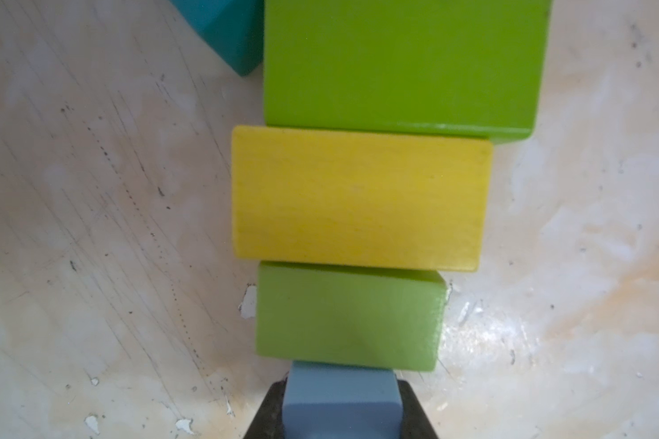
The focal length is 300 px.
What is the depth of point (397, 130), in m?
0.065
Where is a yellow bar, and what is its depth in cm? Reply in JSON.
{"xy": [359, 198], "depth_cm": 6.8}
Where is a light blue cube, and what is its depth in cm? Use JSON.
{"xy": [339, 419], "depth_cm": 7.2}
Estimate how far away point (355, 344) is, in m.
0.078
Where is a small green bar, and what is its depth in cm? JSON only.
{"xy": [348, 318], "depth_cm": 7.6}
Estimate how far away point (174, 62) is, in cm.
9.1
